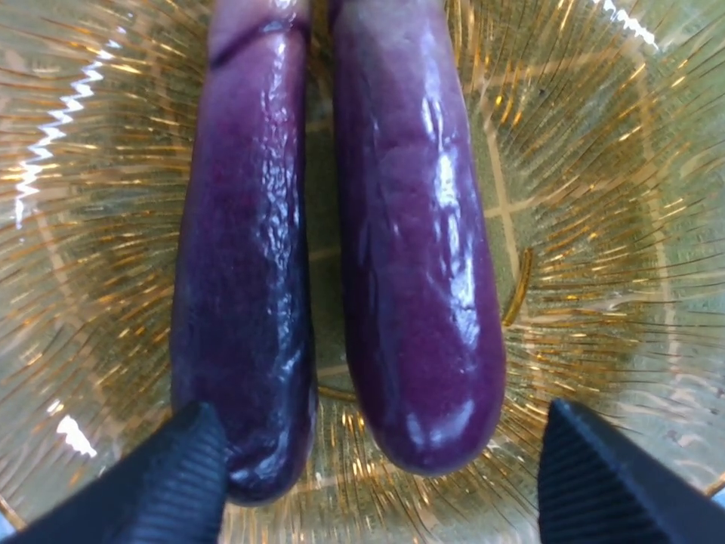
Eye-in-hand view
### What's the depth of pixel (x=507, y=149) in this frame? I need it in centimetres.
21.2 cm

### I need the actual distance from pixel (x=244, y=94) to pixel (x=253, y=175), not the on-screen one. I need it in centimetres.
2.0 cm

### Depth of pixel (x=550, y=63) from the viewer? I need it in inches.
8.0 in

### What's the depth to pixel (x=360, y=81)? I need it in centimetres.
17.3 cm

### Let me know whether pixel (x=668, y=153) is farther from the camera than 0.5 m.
no

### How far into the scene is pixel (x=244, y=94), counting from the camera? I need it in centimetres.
17.2 cm

